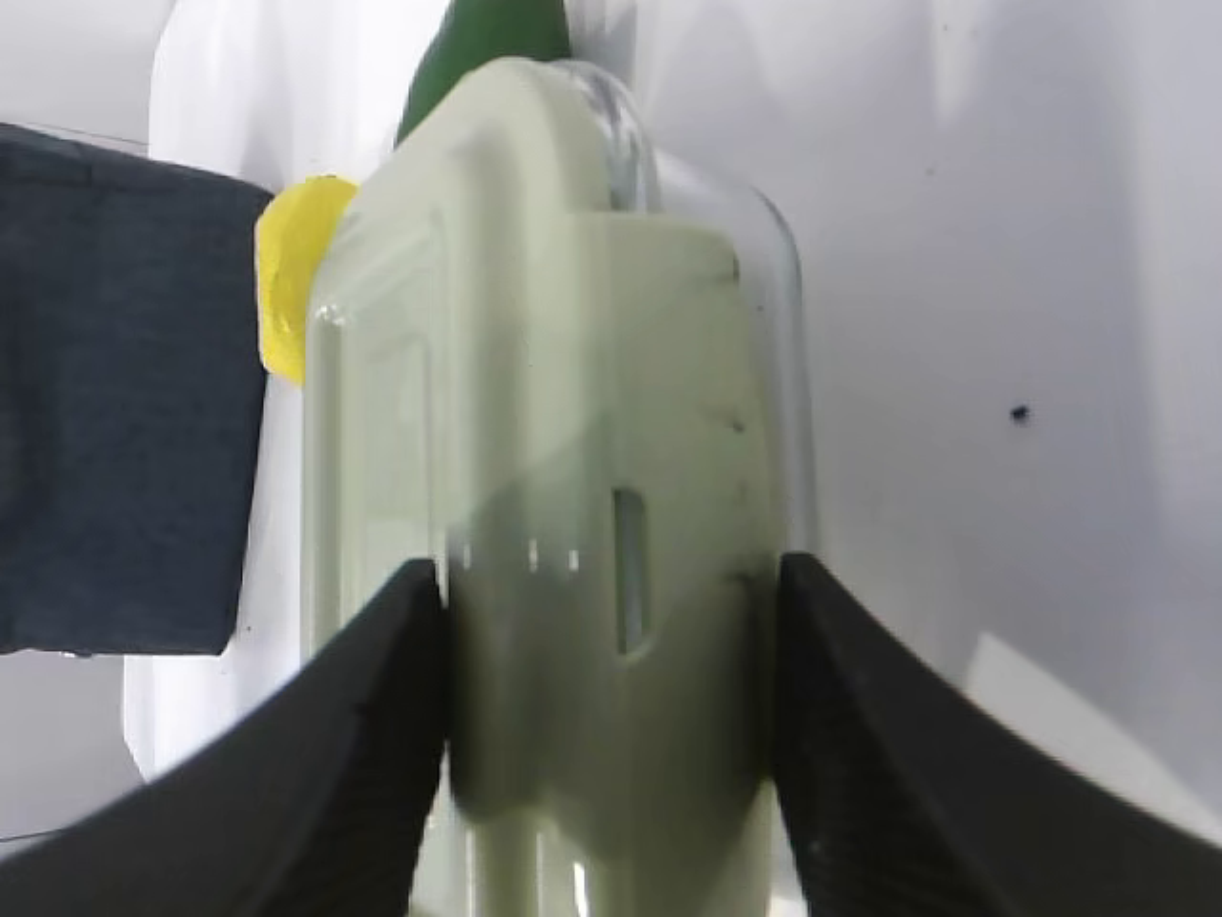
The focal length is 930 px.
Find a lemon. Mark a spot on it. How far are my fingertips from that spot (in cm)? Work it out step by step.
Where the fingertips would meet: at (606, 620), depth: about 12.1 cm
Lemon: at (285, 266), depth: about 28.2 cm
Ahead = object depth - fingertip depth = 28.2 - 12.1 = 16.1 cm
Right of the fingertips: about -9.8 cm
Down from the fingertips: about -7.3 cm
Straight-line distance = sqrt(ahead^2 + right^2 + down^2) = sqrt(16.1^2 + (-9.8)^2 + (-7.3)^2) = 20.2 cm
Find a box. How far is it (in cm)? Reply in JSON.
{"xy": [573, 344], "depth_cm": 9.7}
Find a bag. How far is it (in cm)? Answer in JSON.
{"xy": [115, 381], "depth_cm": 36.8}
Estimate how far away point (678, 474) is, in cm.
9.9
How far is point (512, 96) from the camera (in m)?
0.108
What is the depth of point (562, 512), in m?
0.097
